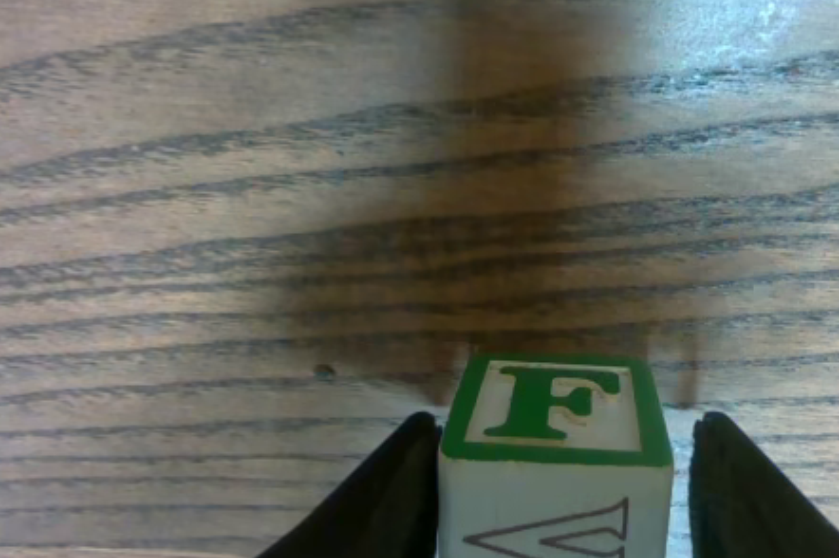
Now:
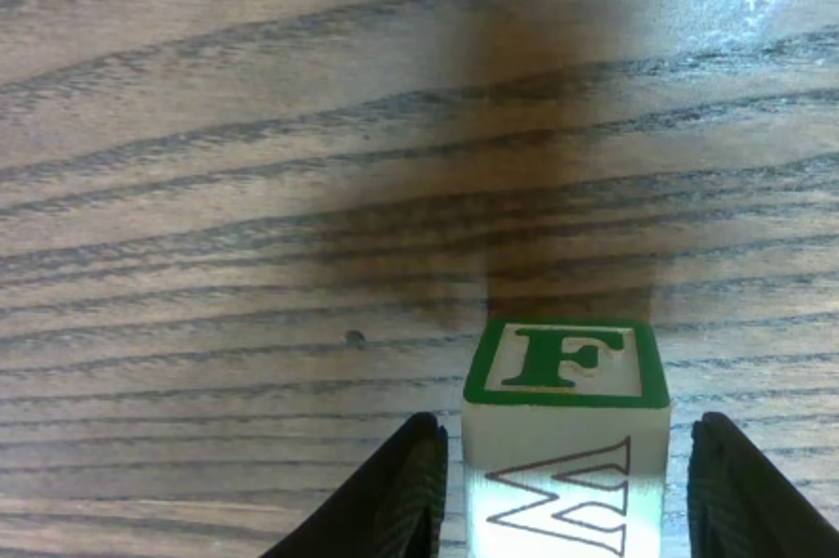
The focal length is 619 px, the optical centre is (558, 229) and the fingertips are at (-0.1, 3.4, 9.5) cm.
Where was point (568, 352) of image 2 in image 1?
[558, 395]
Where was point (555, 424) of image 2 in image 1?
[543, 482]
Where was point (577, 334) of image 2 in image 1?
[569, 375]
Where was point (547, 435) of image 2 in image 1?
[534, 495]
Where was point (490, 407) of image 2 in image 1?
[471, 462]
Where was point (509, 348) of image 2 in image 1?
[493, 389]
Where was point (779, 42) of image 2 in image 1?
[794, 60]
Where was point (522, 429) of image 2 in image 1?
[507, 488]
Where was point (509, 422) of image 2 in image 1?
[492, 480]
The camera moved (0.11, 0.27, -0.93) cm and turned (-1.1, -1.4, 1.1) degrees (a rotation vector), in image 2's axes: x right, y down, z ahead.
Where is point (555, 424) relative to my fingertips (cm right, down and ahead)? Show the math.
Match in image 1: (543, 482)
Lens distortion: small
Without the rotation = (543, 482) rotated by (1.1, 1.4, -1.1) degrees = (563, 468)
Parallax in y = 468 − 424 = 44 px
Pixels from centre = 468 − 229 = 239 px
Depth = (focal length × move down − pixels from centre × move ahead) / parallax = (619 × 0.27 − 239 × (-0.93)) / 44 = (167.13 − (-222.27)) / 44 = 389.4 / 44 = 8.8 cm
Right of the camera = (x − centre x) × depth / focal length = (555 − 558) × 8.8 / 619 = 0.0 cm
Down from the camera = (y − centre y) × depth / focal length = (424 − 229) × 8.8 / 619 = 2.8 cm
Offset = (right, down, depth) − fingertips = (0.0, 2.8, 8.8) − (-0.1, 3.4, 9.5) = (0.1, -0.6, -0.7) cm
Between the fingers? yes
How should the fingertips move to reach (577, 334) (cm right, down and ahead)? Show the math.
Match in image 1: (569, 375)
Lens distortion: small
Without the rotation = (569, 375) rotated by (1.1, 1.4, -1.1) degrees = (587, 362)
Parallax in y = 362 − 334 = 28 px
Pixels from centre = 362 − 229 = 133 px
Depth = (focal length × move down − pixels from centre × move ahead) / parallax = (619 × 0.27 − 133 × (-0.93)) / 28 = (167.13 − (-123.69)) / 28 = 290.82 / 28 = 10.4 cm
Right of the camera = (x − centre x) × depth / focal length = (577 − 558) × 10.4 / 619 = 0.3 cm
Down from the camera = (y − centre y) × depth / focal length = (334 − 229) × 10.4 / 619 = 1.8 cm
Offset = (right, down, depth) − fingertips = (0.3, 1.8, 10.4) − (-0.1, 3.4, 9.5) = (0.4, -1.6, 0.9) cm
Between the fingers? maybe
